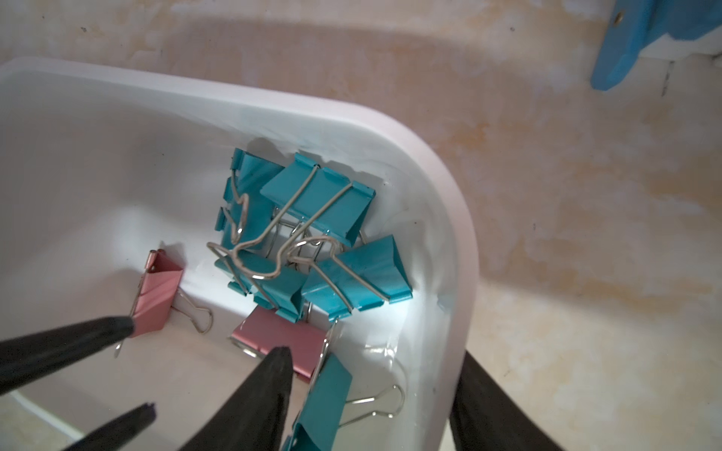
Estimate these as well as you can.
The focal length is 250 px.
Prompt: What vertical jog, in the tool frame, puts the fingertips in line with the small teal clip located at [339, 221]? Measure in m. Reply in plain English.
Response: For the arm to point straight at the small teal clip located at [339, 221], its up/down shift in the gripper frame is 0.025 m up.

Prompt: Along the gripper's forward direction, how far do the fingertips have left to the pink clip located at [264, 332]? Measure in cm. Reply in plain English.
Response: Looking down the gripper's axis, the fingertips are behind the pink clip located at [264, 332] by 4.7 cm.

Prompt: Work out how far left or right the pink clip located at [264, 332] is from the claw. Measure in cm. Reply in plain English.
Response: For the fingers to line up with the pink clip located at [264, 332], the hand should shift 5.9 cm to the left.

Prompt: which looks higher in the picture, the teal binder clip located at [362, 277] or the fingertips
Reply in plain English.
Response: In the picture, the teal binder clip located at [362, 277] appears higher than the fingertips.

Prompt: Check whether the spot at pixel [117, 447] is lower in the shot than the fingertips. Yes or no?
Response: Yes.

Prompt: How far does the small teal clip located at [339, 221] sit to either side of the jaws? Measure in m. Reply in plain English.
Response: Seen from the wrist camera, the small teal clip located at [339, 221] is offset from the fingertips by 0.013 m to the left.

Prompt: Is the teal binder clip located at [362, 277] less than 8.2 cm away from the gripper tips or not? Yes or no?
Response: yes

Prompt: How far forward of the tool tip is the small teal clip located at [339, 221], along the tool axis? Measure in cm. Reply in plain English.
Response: In the pointing direction, the distance still to close between the jaws and the small teal clip located at [339, 221] is 6.5 cm.

